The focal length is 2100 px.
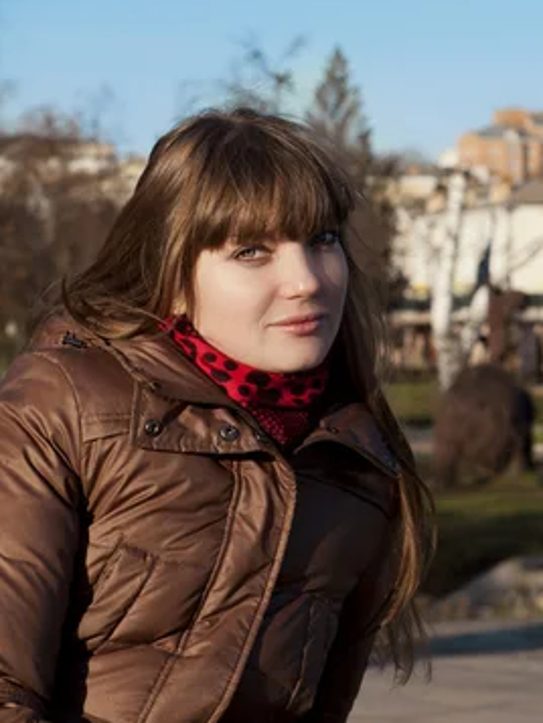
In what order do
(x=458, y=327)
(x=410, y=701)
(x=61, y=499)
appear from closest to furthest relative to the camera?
(x=61, y=499) → (x=410, y=701) → (x=458, y=327)

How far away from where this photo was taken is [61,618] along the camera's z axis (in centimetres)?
253

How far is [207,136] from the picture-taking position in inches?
108

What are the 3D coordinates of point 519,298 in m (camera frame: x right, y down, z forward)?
(4.65, -1.18, 39.40)

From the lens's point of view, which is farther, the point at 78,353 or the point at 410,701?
the point at 410,701

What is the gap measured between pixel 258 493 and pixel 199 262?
330 mm

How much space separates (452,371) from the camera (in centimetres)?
4460

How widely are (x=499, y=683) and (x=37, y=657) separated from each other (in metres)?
7.57

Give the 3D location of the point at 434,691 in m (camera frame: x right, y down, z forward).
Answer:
(0.75, 1.51, 9.54)

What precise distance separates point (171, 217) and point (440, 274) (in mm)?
43479

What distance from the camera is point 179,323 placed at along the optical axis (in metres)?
2.80

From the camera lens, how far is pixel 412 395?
53517mm

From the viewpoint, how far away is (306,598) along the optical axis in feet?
8.98

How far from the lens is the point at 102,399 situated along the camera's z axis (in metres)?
2.62

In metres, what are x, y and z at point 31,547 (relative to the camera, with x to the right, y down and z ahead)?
(-0.29, 0.22, 2.51)

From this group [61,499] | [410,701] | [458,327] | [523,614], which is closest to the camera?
[61,499]

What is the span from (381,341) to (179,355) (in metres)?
0.38

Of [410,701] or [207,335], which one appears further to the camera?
[410,701]

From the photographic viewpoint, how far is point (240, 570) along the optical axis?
8.59ft

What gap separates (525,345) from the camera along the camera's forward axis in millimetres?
74612

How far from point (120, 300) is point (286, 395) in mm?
265

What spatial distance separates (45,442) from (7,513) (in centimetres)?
11
